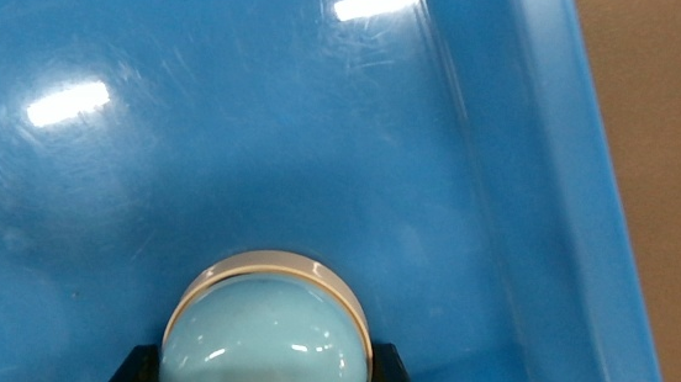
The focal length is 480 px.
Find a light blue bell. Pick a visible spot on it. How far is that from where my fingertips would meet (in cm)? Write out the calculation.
Where the fingertips would meet: at (264, 361), depth ≈ 16.4 cm
Light blue bell: at (264, 351), depth ≈ 11.9 cm
Forward = object depth - fingertip depth = 11.9 - 16.4 = -4.5 cm
Right of the fingertips ≈ 0.3 cm
Down from the fingertips ≈ -1.9 cm
Straight-line distance = sqrt(forward^2 + right^2 + down^2) = sqrt((-4.5)^2 + 0.3^2 + (-1.9)^2) = 4.9 cm
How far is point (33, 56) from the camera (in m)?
0.140
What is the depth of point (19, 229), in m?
0.150
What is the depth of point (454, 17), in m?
0.126
